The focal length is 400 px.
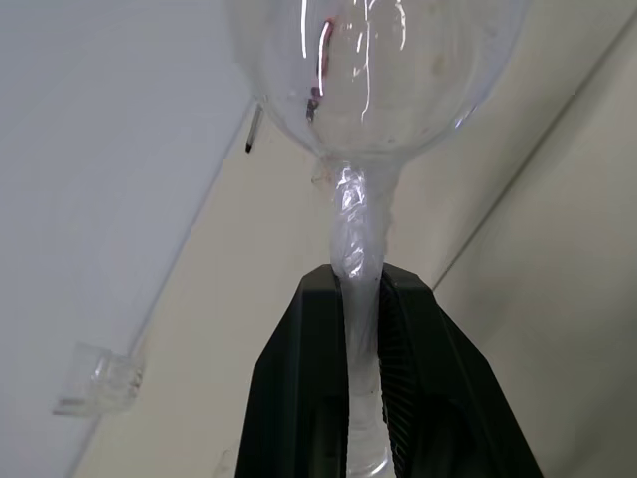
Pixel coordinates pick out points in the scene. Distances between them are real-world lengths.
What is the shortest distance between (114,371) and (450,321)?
48.8cm

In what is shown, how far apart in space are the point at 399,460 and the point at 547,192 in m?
0.131

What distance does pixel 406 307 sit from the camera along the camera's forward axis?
0.235 feet

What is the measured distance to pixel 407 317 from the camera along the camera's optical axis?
7.0cm

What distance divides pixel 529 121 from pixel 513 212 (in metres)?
0.043

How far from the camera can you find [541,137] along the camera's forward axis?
16.7 cm

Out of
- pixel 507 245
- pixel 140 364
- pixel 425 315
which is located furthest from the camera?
pixel 140 364

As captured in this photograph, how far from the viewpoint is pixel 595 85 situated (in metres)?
0.159

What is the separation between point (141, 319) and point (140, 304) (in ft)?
0.080

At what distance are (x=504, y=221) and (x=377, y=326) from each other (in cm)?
10.8

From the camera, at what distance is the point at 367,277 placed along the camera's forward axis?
0.083 metres

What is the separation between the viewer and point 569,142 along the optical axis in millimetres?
158

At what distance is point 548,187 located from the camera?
0.517ft

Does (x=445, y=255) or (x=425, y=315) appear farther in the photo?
(x=445, y=255)

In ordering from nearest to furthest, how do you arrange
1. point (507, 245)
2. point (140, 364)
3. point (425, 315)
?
point (425, 315) < point (507, 245) < point (140, 364)

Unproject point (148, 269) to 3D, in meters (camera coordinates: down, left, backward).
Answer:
(0.043, 0.239, -0.548)

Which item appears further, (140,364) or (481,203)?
(140,364)

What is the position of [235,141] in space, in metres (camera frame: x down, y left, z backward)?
(-0.129, 0.110, -0.517)

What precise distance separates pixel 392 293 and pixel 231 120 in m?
0.473

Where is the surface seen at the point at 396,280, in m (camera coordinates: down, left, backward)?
(0.008, -0.016, -0.079)

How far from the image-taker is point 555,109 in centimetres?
16.7

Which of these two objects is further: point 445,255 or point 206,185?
point 206,185

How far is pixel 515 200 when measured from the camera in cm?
16.6
